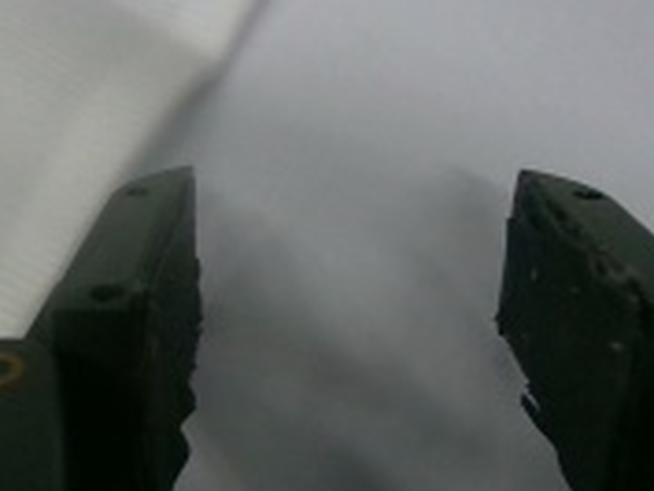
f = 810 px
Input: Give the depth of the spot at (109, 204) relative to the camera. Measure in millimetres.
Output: The depth is 92 millimetres.
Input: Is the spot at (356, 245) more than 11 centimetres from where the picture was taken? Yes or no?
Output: yes
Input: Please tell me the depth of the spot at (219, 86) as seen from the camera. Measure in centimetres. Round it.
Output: It's about 15 centimetres away.
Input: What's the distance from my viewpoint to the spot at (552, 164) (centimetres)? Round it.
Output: The camera is 15 centimetres from the spot at (552, 164).
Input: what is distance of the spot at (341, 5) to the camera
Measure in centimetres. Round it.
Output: 15 centimetres from the camera.
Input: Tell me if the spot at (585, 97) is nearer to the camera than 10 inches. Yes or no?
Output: yes
